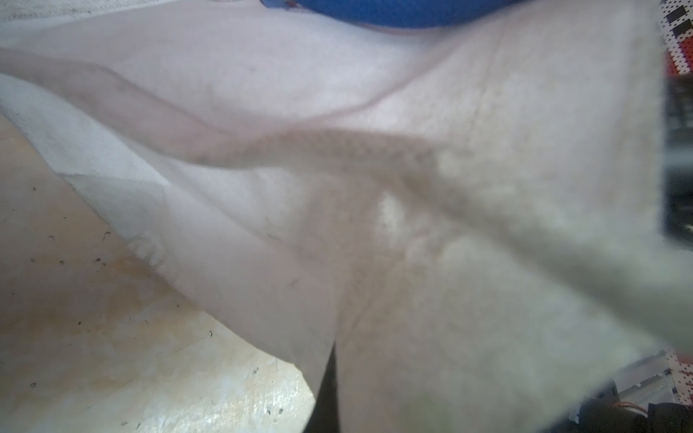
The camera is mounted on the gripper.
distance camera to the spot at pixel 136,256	8 inches
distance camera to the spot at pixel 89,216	8 inches
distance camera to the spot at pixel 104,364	7 inches
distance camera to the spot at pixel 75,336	7 inches
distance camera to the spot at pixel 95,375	7 inches
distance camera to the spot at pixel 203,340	8 inches
